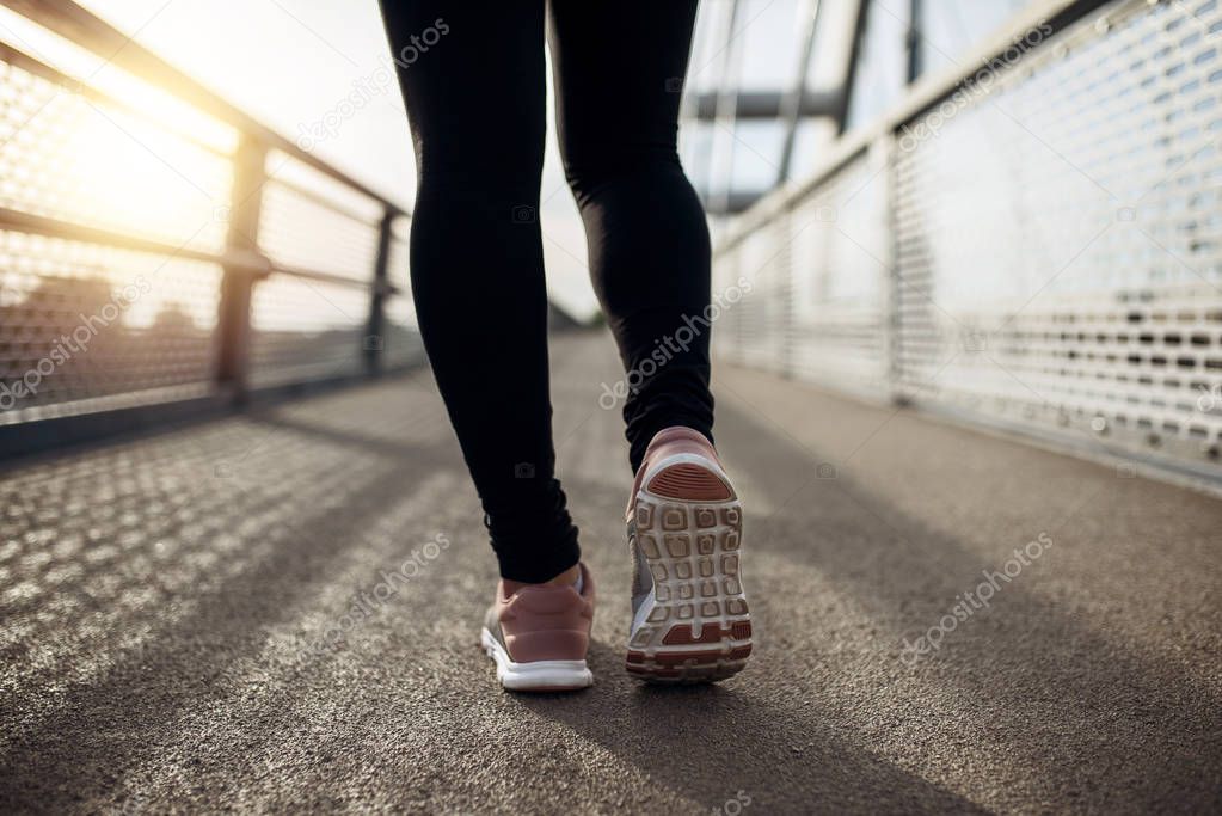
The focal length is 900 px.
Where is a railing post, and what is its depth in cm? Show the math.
Location: (241, 272)
Edge pixels: (233, 397), (249, 136)
Size in pixels = sqrt((249 - 233)^2 + (397 - 136)^2) = 261 px
True size: about 98.0 cm
Distance from the camera = focal length * true size / size in pixels = 900 * 98.0 / 261 = 337.9 cm
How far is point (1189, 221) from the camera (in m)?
2.138
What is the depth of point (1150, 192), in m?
2.269
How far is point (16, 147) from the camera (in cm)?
214.5
